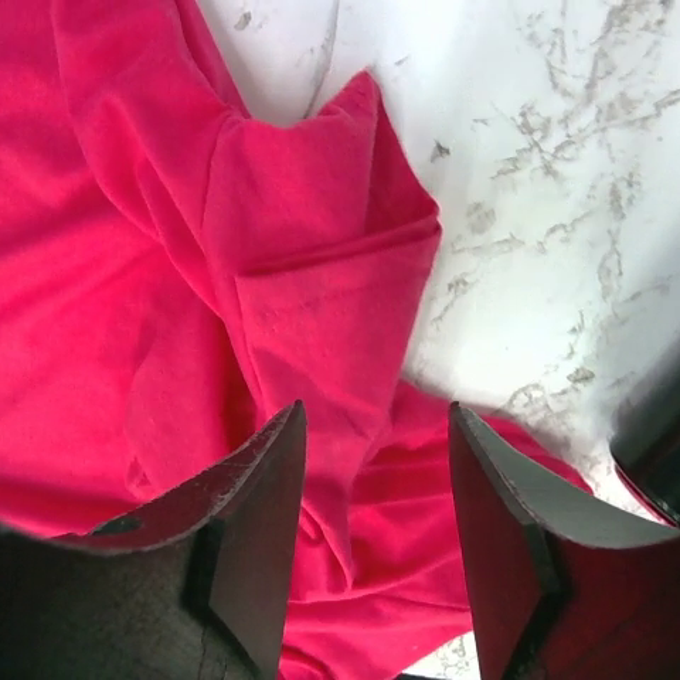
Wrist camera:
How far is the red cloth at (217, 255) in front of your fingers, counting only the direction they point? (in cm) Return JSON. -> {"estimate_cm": 5.4}
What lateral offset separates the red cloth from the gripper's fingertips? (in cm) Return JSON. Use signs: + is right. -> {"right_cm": -5.0}
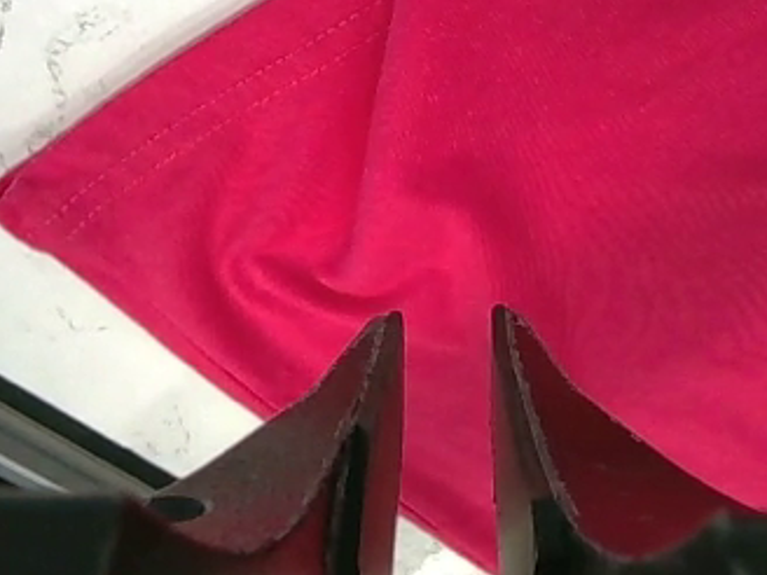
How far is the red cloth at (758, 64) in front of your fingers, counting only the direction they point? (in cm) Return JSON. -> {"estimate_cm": 8.0}
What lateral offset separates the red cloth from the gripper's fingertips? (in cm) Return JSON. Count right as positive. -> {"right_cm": 7.2}
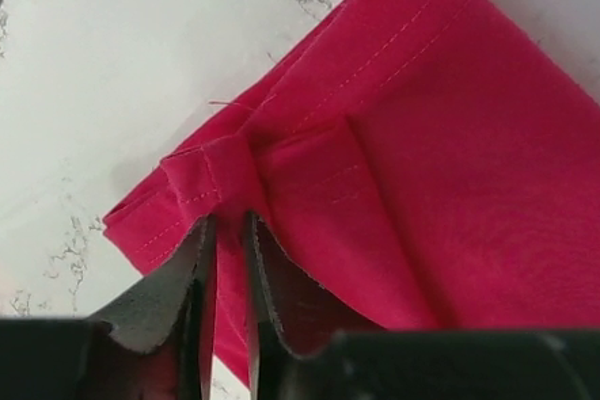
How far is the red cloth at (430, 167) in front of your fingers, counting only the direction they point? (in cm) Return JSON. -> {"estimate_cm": 0.5}
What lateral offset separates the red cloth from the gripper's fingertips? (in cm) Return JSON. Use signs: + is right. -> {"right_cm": 5.2}
